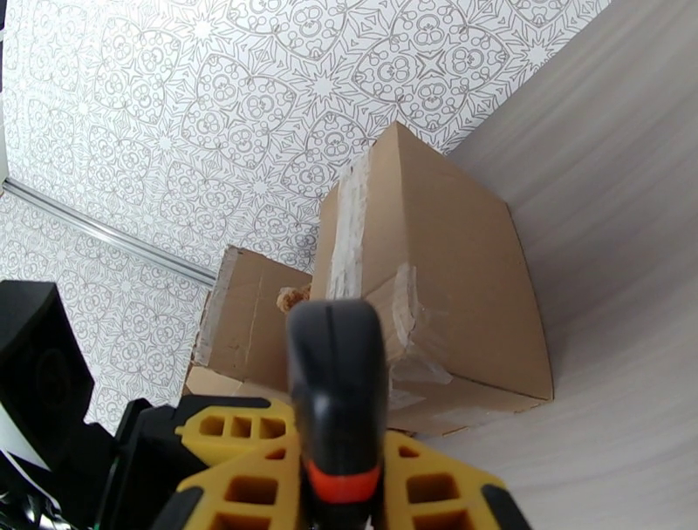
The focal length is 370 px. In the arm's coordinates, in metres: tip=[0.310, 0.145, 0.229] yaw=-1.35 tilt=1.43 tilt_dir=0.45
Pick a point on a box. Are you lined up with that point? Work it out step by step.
Box: at (415, 240)
Spot straight below the gripper: (618, 453)
Gap right in the image: about -0.016 m
Gap up in the image: about 0.143 m
Image right, in the arm's axes = (cos(yaw), sin(yaw)) = (cos(-1.35), sin(-1.35)) = (0.219, -0.976)
Image up, in the arm's axes = (-sin(yaw), cos(yaw)) = (0.976, 0.219)
Move = gap right * image right + gap up * image up = -0.016 * (0.219, -0.976) + 0.143 * (0.976, 0.219) = (0.136, 0.047) m
Target = tip + move = (0.310, 0.145) + (0.136, 0.047) = (0.446, 0.192) m
Distance to move = sqrt(0.136^2 + 0.047^2) = 0.144 m
Lined up (within 0.02 m)? 0.144 >= 0.02, so no
